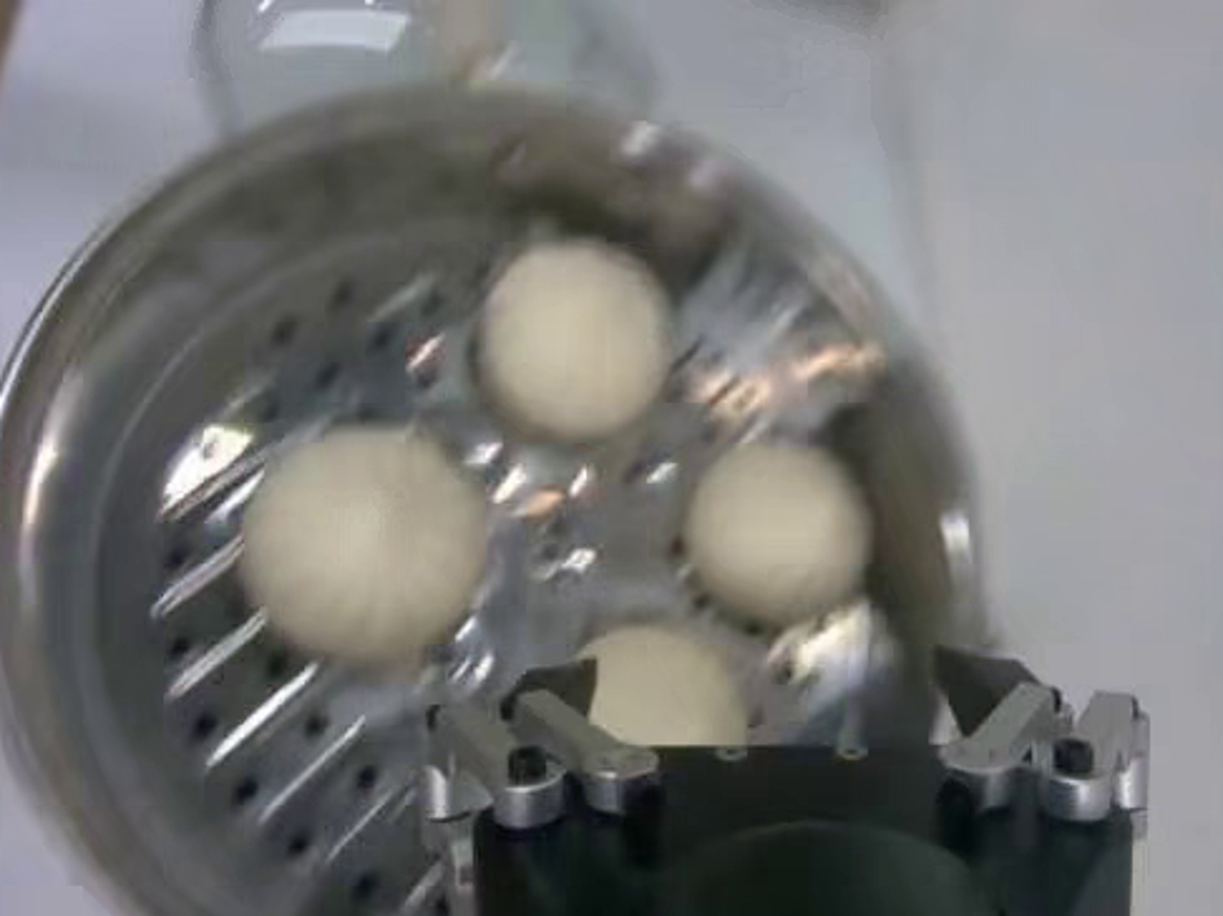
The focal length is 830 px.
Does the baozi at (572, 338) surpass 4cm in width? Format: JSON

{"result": true}

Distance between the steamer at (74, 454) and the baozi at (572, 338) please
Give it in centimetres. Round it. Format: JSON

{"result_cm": 15}

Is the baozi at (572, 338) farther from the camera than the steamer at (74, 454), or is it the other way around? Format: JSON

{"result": "baozi"}

